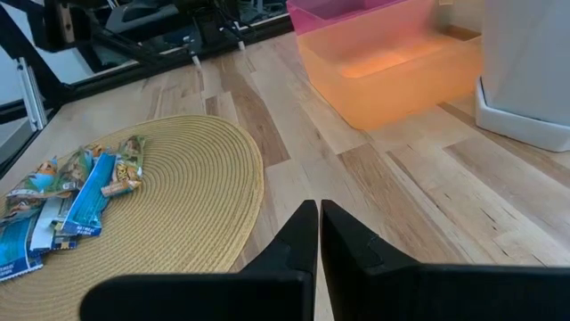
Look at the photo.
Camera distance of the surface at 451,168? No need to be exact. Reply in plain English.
It's about 25 centimetres away.

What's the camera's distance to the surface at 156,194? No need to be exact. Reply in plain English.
It's 31 centimetres away.

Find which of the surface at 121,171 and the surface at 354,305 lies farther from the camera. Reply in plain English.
The surface at 121,171.

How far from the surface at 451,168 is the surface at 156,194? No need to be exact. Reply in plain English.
Looks like 29 centimetres.

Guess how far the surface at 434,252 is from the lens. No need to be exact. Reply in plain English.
The surface at 434,252 sits about 20 centimetres away.

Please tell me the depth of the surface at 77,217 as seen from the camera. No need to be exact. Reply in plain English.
28 centimetres, roughly.

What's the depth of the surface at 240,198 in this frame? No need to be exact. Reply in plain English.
Its depth is about 28 centimetres.

